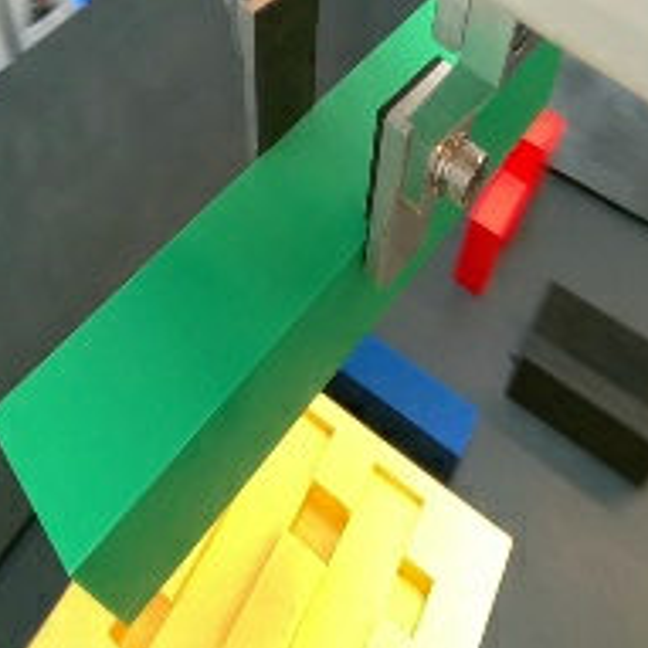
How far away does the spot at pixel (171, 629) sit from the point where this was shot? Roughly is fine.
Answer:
~34 centimetres
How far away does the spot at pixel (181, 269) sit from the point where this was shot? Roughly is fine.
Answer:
~15 centimetres
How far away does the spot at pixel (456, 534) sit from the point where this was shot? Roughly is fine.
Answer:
~36 centimetres
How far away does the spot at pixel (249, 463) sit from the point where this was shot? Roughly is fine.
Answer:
~16 centimetres
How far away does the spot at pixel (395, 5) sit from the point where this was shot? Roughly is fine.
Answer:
~64 centimetres
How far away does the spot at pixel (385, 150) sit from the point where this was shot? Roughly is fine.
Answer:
~12 centimetres
